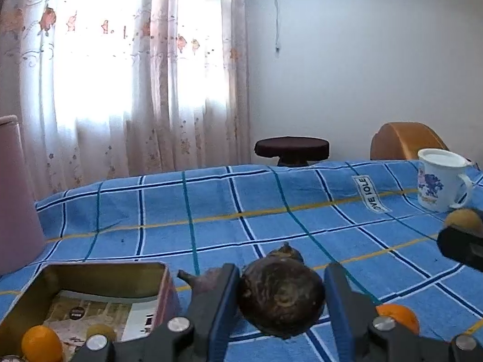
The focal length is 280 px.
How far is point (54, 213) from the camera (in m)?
0.375
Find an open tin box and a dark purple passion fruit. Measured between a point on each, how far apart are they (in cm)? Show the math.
Open tin box: at (61, 277), depth ≈ 21.9 cm
Dark purple passion fruit: at (282, 302), depth ≈ 10.6 cm
Difference in the image plane ≈ 23.5 cm
Depth difference = 21.9 - 10.6 = 11.3 cm
Total distance = √(difference in the image plane² + depth difference²) = √(23.5² + 11.3²) = 26.1 cm
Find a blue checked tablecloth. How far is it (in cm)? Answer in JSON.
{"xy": [299, 208], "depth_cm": 45.8}
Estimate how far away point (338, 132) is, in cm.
252.6
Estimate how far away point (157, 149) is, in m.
1.375
